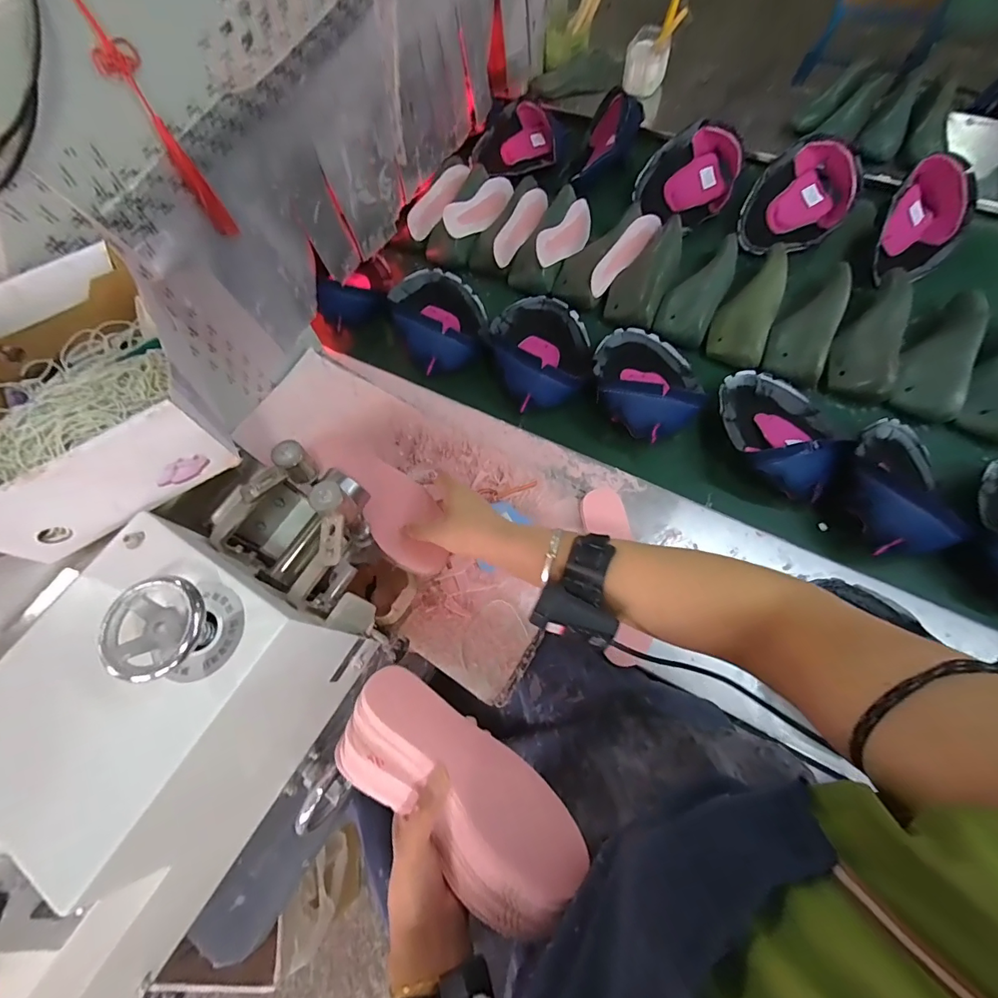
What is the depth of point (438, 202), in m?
0.883
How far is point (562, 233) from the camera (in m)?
0.821
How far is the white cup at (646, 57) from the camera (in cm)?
100.2
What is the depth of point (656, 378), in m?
0.655
